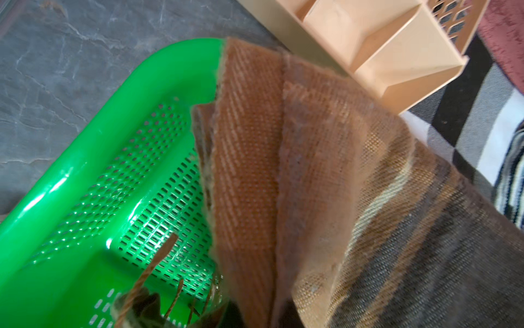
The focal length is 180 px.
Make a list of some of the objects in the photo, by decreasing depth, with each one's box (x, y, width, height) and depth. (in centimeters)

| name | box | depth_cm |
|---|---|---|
| beige plastic organizer | [239, 0, 249, 113] | 22.1 |
| green plastic basket | [0, 39, 224, 289] | 15.5 |

